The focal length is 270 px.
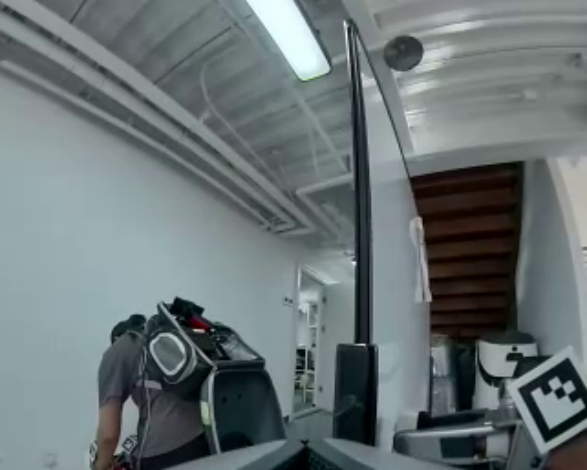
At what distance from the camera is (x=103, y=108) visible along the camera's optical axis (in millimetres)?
1788

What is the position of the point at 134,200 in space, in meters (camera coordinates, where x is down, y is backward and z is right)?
(-0.308, -2.012, -1.227)

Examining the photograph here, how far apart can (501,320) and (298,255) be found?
2.884 metres

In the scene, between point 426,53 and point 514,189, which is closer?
point 426,53

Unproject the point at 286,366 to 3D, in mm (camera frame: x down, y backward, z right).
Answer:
(1677, -3249, -96)

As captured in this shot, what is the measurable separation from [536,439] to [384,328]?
0.191 metres

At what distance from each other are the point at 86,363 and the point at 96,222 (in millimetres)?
953

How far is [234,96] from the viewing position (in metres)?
2.060

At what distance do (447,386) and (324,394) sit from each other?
67.87 inches

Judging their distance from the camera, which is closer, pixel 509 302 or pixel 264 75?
pixel 264 75

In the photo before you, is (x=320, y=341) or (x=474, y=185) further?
(x=320, y=341)

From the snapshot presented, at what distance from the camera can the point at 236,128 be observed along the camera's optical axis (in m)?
2.366

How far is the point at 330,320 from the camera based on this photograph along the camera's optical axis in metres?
3.694

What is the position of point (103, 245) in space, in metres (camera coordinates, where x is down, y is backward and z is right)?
(0.027, -1.716, -1.319)

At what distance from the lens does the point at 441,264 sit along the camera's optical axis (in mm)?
2888

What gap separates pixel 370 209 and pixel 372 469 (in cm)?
27.0

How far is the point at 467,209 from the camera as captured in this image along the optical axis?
239.7 centimetres

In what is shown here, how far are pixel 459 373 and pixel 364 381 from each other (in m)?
2.959

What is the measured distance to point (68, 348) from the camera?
1.323m

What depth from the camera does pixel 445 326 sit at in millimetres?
3182

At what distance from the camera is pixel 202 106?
7.058 feet

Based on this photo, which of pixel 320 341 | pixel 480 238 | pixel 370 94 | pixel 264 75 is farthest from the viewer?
pixel 320 341

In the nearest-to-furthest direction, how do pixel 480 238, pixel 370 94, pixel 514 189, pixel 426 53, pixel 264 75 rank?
1. pixel 370 94
2. pixel 426 53
3. pixel 264 75
4. pixel 514 189
5. pixel 480 238
